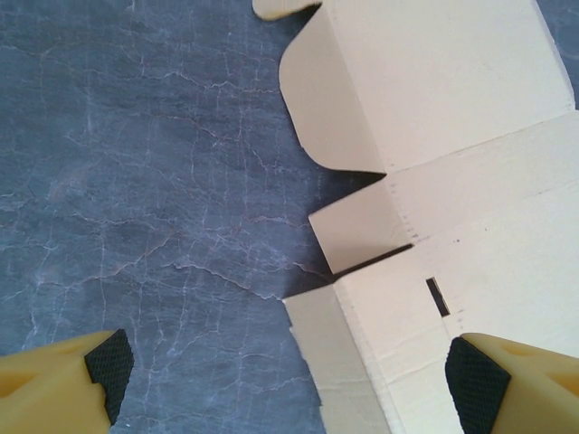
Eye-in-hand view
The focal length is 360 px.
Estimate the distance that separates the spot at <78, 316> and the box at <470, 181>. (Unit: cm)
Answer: 21.0
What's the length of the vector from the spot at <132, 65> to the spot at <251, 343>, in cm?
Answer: 15.7
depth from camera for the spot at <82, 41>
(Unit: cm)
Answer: 17.0
